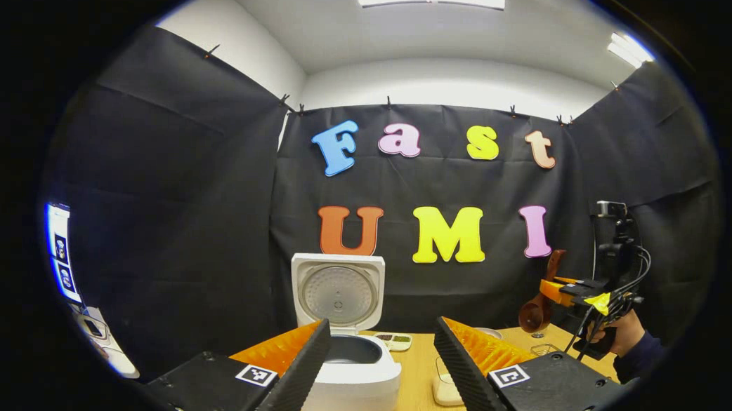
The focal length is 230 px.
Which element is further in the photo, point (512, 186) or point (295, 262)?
point (512, 186)

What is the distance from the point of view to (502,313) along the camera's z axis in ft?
2.495

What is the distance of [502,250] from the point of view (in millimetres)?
844

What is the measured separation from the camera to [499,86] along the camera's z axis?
137.5 cm

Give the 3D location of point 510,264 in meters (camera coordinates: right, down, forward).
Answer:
(0.638, 0.291, 0.814)

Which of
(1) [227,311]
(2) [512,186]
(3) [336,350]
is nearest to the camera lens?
(3) [336,350]

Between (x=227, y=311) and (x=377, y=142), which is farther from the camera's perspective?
(x=377, y=142)

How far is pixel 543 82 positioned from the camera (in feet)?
4.127

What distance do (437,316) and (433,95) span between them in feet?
5.459

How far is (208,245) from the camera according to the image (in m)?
0.701

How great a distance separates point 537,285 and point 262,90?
5.789 feet

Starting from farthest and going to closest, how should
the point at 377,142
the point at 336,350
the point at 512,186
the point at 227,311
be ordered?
the point at 377,142, the point at 512,186, the point at 227,311, the point at 336,350

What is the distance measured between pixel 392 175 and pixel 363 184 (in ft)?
0.469

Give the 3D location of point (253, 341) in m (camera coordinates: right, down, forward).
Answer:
(-0.536, 0.668, 0.733)

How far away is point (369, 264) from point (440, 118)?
972 millimetres

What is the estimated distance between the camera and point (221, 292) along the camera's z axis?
696 mm

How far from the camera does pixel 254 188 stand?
95.1 centimetres

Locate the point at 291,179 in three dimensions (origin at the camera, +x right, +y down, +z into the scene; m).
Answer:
(-0.381, -0.155, 1.090)

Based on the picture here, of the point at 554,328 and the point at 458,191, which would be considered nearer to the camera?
the point at 554,328

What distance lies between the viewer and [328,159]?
111.3cm

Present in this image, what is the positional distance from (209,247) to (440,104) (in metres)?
1.354

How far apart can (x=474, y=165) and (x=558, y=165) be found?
0.501 metres

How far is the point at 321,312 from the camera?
506mm
